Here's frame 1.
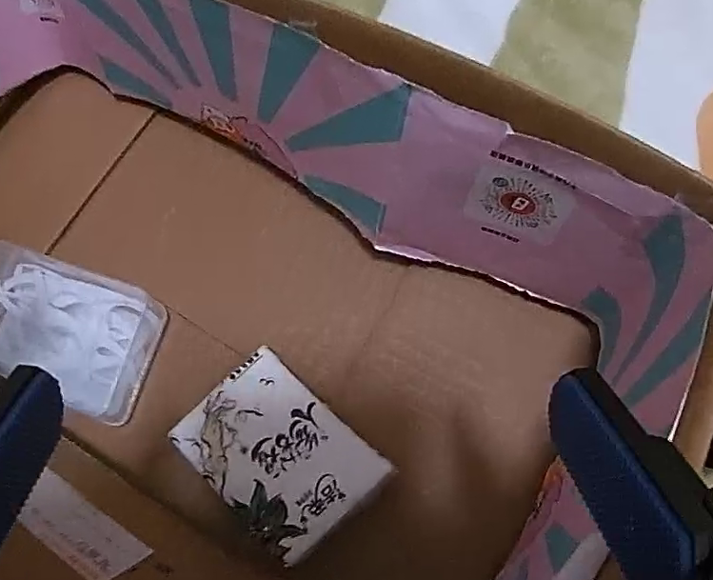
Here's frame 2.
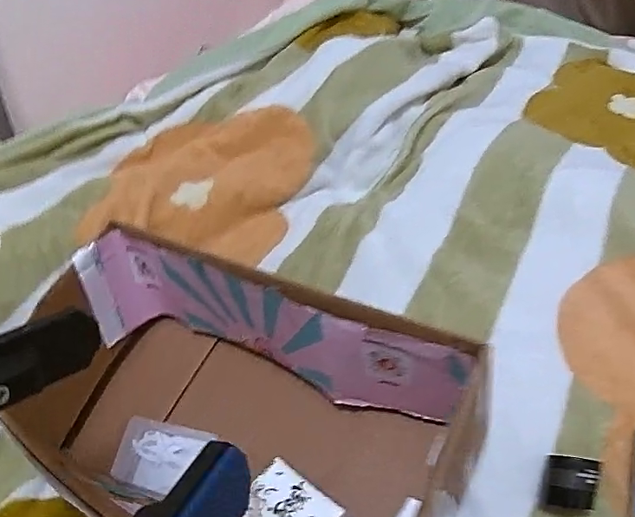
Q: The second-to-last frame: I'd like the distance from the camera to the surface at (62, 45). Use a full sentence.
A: In camera coordinates, the surface at (62, 45) has a depth of 24.2 centimeters.
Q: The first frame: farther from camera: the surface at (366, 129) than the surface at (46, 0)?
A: nope
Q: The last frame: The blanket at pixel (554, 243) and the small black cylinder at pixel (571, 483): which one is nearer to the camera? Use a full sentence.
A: The blanket at pixel (554, 243) and the small black cylinder at pixel (571, 483) differ in depth, and the closer of them is the small black cylinder.
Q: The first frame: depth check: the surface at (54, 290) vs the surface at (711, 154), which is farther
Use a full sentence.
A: For the surface at (54, 290) versus the surface at (711, 154), the deeper object is the surface at (711, 154).
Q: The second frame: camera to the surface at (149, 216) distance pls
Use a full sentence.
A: The estimated depth of the surface at (149, 216) from the camera is 52.6 centimeters.
